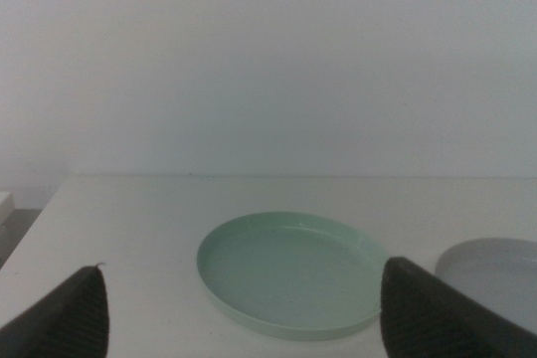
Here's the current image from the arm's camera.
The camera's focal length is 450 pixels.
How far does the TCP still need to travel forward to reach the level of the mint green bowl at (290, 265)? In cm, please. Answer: To be level with the mint green bowl at (290, 265), the gripper must still advance 28.8 cm.
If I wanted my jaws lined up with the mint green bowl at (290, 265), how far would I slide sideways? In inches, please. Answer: To be in line with the mint green bowl at (290, 265), the fingertips should slide 2.3 in to the right.
